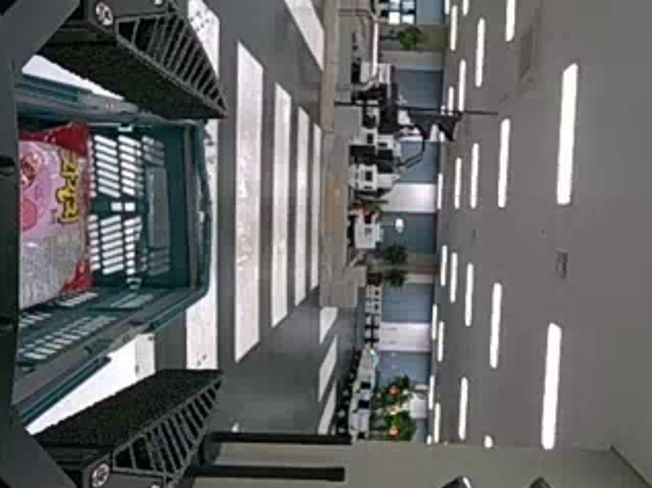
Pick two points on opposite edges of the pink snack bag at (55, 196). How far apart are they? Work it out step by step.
Actual size ≈ 16.2 cm
Endpoints: (54, 130), (57, 296)
Size in the image = √((57 − 54)² + (296 − 130)²) = 166 px
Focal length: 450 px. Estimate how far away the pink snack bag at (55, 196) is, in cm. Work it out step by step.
Depth = focal length × actual size / size in the image = 450 × 16.2 / 166 = 43.9 cm
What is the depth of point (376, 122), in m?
9.038
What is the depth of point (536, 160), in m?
5.049
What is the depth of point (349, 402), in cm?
946.4
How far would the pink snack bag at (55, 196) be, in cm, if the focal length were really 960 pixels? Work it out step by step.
Depth = focal length × actual size / size in the image = 960 × 16.2 / 166 = 93.7 cm
